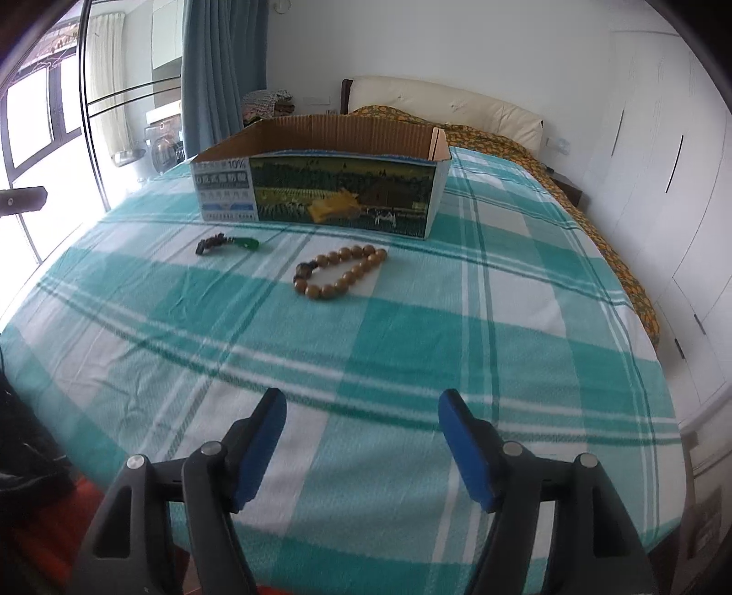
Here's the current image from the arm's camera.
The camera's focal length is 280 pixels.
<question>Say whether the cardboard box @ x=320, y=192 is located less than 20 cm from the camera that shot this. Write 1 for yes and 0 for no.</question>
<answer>0</answer>
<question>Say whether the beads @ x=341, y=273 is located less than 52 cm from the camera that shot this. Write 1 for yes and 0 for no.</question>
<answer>1</answer>
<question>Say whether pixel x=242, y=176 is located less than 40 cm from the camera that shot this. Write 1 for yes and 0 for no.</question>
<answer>1</answer>
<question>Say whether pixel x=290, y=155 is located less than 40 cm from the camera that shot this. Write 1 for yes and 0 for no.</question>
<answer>1</answer>
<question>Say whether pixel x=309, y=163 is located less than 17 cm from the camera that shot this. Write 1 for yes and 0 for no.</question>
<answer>0</answer>
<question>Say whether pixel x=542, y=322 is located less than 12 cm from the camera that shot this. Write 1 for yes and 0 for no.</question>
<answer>0</answer>
